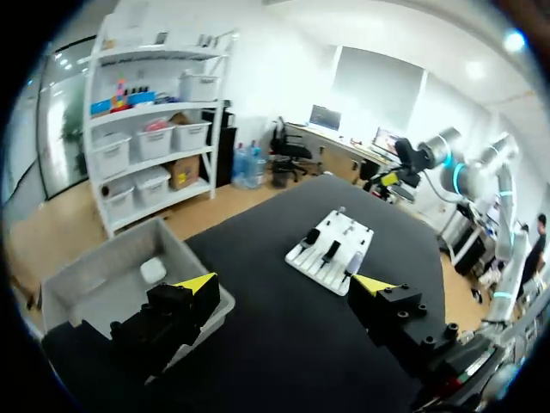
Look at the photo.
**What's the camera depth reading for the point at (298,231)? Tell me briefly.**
Roughly 0.49 metres from the viewpoint.

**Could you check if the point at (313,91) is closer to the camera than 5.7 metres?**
yes

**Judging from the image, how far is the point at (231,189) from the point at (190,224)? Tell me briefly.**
Somewhere around 0.76 metres.

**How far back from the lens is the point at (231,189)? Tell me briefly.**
Roughly 2.09 metres.

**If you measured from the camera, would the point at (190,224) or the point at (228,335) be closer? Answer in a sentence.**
It looks like the point at (228,335) is nearer.

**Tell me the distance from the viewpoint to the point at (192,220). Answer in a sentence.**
Its depth is about 1.50 metres.

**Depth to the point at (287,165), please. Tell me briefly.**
About 2.55 metres from the camera.

